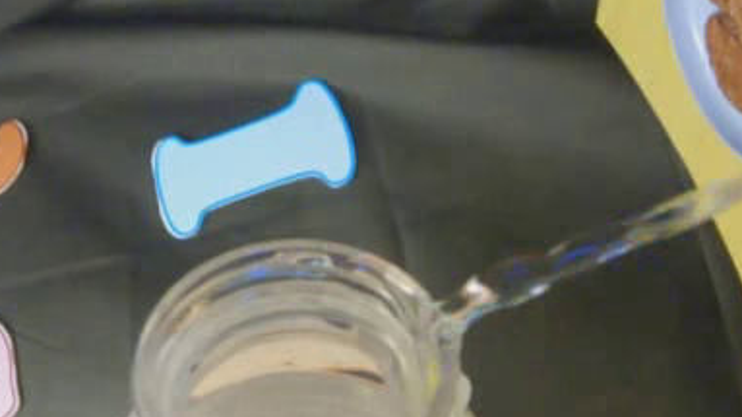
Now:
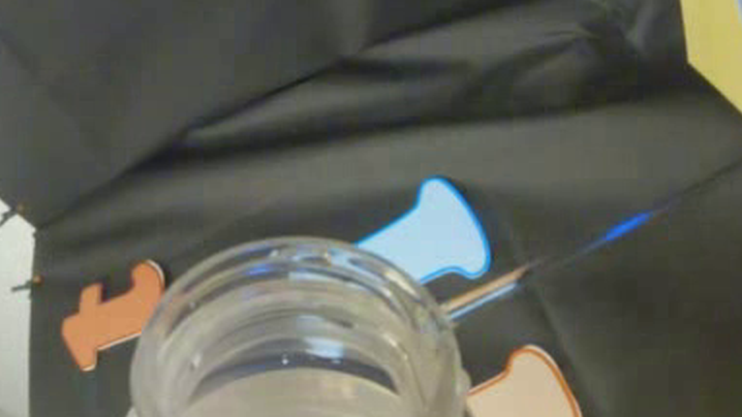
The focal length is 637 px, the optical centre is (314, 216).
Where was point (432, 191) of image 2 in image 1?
[310, 93]
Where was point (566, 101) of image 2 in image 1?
[463, 33]
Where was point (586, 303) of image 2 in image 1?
[442, 235]
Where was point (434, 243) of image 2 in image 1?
[302, 144]
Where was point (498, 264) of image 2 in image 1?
[361, 177]
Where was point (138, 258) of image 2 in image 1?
[5, 117]
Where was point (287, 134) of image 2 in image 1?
[176, 18]
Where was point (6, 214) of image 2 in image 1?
out of view
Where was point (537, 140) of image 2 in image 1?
[423, 66]
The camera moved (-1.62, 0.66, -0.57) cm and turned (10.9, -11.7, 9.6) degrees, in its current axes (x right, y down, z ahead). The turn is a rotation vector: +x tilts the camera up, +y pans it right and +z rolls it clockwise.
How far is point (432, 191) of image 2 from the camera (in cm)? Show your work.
In image 1: (310, 93)
Lens distortion: too large to triangulate
Depth: about 90.8 cm
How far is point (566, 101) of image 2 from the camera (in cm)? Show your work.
In image 1: (463, 33)
Lens distortion: too large to triangulate
Depth: about 83.7 cm
